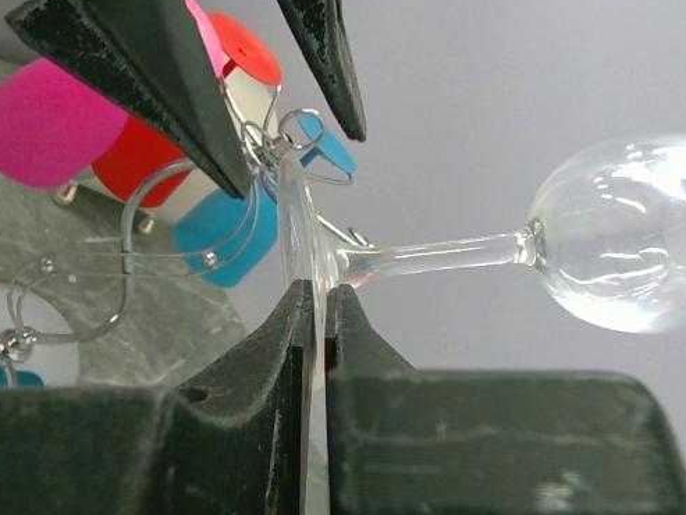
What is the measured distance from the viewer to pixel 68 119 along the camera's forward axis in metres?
0.362

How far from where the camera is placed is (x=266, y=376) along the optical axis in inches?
3.26

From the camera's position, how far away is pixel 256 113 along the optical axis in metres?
0.464

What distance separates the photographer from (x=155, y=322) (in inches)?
27.30

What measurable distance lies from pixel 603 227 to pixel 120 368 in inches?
22.13

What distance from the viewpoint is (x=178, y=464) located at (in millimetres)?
36

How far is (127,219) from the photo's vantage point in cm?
41.7

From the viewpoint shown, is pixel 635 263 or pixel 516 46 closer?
pixel 635 263

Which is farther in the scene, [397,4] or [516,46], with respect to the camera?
[397,4]

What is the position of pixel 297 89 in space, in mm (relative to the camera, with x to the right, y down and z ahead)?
(-67, -245, 785)

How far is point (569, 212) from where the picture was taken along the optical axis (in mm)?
174

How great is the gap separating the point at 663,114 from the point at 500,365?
1.211 feet

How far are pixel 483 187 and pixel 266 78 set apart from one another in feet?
1.230

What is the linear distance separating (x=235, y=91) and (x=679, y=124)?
50.6cm

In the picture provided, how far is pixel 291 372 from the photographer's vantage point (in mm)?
87

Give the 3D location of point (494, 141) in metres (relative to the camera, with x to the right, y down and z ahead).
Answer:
(0.195, -0.150, 0.694)

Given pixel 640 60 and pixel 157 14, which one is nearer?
pixel 157 14

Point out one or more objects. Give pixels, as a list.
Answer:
- thin disc (305, 260)
